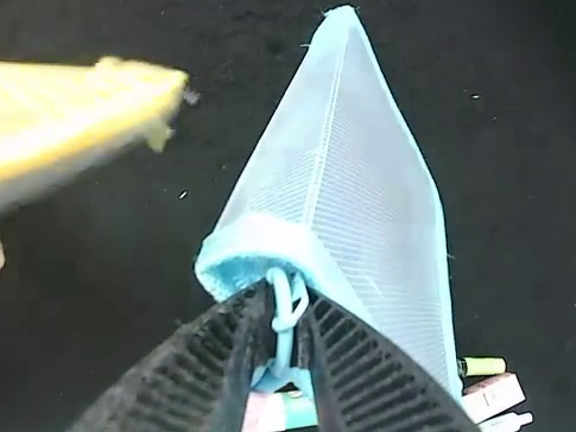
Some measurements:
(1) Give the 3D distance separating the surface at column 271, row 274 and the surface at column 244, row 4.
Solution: roughly 22.7 cm
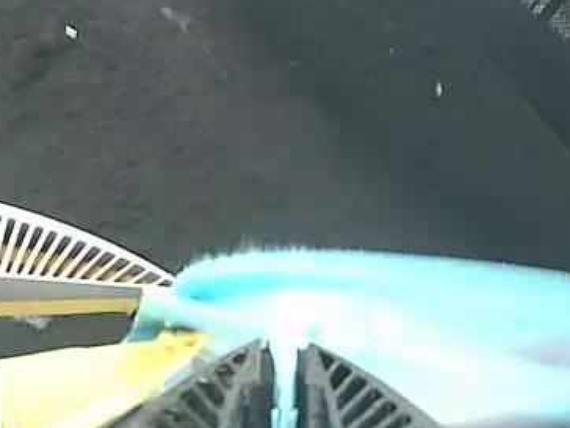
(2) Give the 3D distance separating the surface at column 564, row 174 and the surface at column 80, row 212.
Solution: roughly 31.9 cm
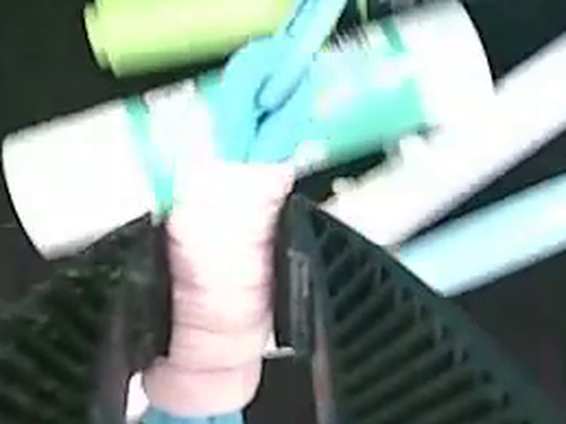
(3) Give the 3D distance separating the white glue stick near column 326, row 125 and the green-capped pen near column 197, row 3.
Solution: roughly 3.0 cm
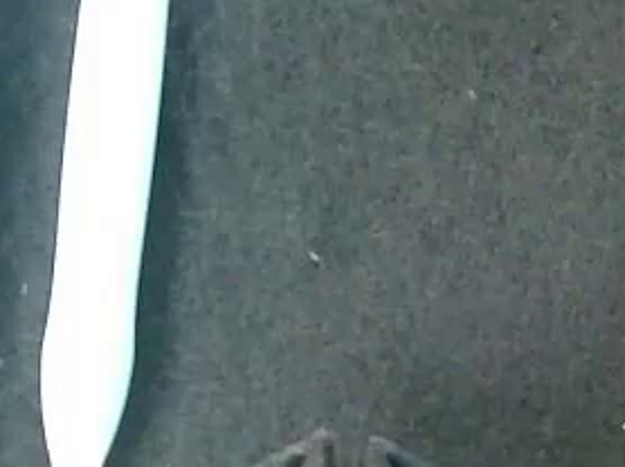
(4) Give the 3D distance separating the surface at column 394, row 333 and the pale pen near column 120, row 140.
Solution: roughly 4.4 cm
